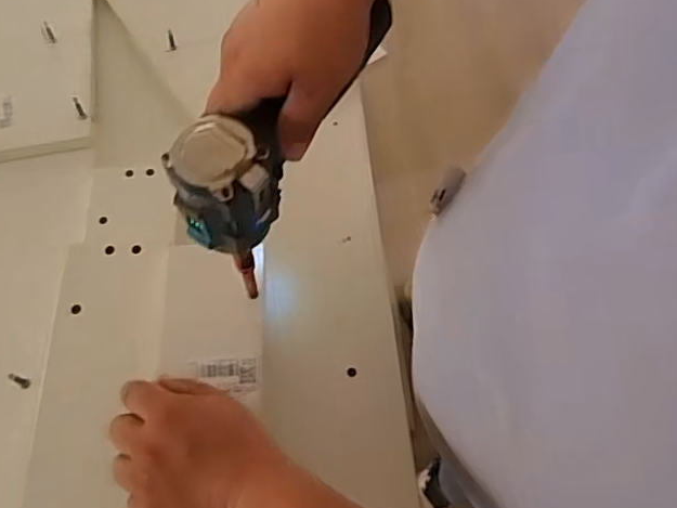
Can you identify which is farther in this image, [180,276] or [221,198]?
[180,276]

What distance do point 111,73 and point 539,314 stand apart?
2.110ft

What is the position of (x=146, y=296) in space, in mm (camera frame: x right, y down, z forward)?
(-184, 39, 592)

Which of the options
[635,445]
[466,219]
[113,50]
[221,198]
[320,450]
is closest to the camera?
[635,445]

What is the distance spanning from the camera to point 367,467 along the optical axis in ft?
2.25

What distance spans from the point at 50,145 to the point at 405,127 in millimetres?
1144

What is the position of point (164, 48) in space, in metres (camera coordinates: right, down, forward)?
(-0.232, -0.273, 0.789)

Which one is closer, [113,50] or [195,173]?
[195,173]

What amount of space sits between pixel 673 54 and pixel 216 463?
36.0 cm

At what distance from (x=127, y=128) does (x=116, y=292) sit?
0.24m

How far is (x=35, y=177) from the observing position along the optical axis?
0.71 meters

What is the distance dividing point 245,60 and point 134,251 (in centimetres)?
30.5

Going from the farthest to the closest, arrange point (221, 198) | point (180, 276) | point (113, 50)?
1. point (113, 50)
2. point (180, 276)
3. point (221, 198)

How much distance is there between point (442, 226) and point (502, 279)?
9.2 centimetres

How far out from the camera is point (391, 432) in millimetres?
704

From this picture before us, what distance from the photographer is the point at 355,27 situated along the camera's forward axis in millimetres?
361

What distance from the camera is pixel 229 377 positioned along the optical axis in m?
0.53

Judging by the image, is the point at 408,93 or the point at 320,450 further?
the point at 408,93

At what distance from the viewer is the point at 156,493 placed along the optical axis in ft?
1.44

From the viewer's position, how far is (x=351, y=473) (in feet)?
2.23

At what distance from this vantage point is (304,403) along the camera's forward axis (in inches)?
27.46

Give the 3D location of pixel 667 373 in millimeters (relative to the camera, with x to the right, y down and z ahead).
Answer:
(116, 41, 229)

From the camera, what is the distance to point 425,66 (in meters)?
1.63
